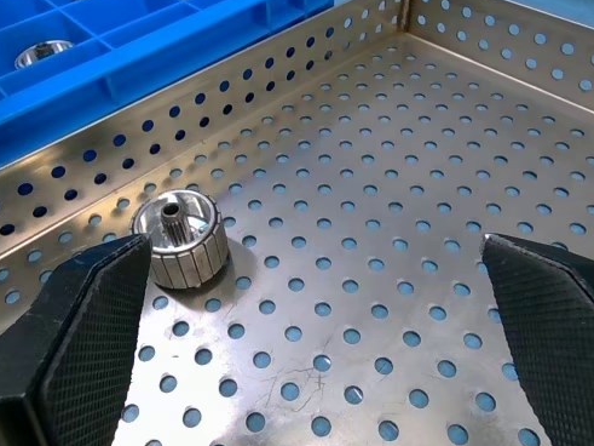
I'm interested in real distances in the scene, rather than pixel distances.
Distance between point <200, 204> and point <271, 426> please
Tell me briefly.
It comes to 8.5 centimetres.
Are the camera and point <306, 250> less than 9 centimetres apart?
no
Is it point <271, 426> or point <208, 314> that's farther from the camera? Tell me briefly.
That would be point <208, 314>.
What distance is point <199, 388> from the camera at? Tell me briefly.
16.6 centimetres or so.
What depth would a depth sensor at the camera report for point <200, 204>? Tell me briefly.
About 18.7 centimetres.
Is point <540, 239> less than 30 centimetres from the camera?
yes
